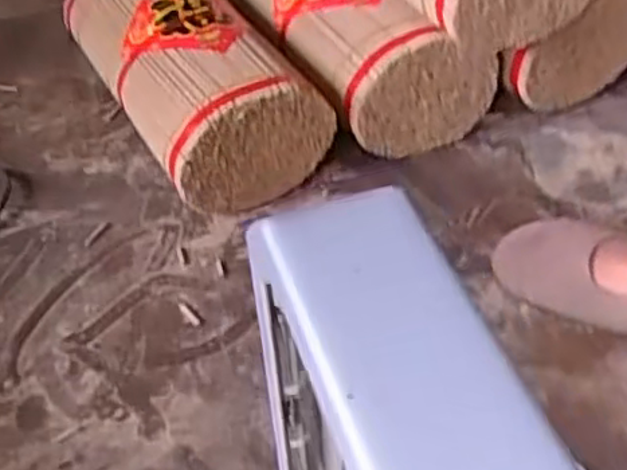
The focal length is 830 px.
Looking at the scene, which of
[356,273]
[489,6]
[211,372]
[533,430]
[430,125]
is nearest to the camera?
[533,430]

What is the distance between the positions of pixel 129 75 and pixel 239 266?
0.671ft

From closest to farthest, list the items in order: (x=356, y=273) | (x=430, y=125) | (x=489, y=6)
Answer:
(x=356, y=273), (x=489, y=6), (x=430, y=125)

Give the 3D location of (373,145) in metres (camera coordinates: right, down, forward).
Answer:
(0.054, -0.082, 0.764)

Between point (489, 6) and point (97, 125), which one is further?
point (97, 125)

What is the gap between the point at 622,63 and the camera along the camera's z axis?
84.2 centimetres

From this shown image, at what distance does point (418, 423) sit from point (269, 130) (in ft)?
1.813

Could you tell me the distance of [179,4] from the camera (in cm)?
77.5

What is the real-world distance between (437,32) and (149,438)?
0.413 metres

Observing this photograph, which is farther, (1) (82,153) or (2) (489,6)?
(1) (82,153)

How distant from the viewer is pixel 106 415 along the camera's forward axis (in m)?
0.576

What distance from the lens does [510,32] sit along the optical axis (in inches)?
28.27

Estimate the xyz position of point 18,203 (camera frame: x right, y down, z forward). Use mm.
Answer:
(-275, -29, 745)

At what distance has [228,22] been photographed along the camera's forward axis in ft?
2.498

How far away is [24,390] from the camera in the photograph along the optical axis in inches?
23.40

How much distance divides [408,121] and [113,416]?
0.376 metres

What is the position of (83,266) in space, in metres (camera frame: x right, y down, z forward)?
(-0.192, 0.027, 0.677)

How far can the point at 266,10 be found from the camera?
0.931 m

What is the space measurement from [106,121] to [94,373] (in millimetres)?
333

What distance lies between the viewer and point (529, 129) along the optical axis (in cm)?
81.3

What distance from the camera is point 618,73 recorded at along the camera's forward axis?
33.30 inches

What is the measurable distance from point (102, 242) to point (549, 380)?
0.371 metres

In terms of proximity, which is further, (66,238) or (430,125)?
(430,125)
